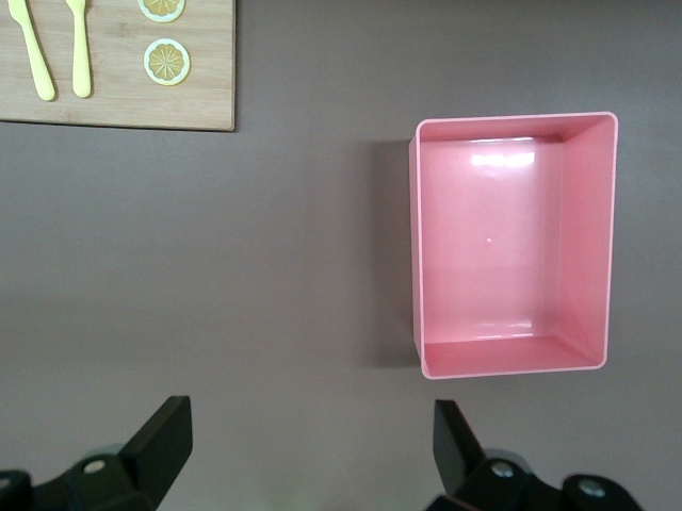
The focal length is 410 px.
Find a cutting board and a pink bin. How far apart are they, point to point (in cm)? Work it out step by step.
Cutting board: at (118, 101), depth ≈ 55.4 cm
Pink bin: at (591, 235), depth ≈ 53.2 cm
Difference across the image ≈ 65.4 cm
Depth difference = 55.4 − 53.2 = 2.2 cm
Straight-line distance = √(difference across the image² + depth difference²) = √(65.4² + 2.2²) = 65.4 cm
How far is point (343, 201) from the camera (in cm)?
58.9
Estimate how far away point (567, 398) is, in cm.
63.6
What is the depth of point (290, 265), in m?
0.60
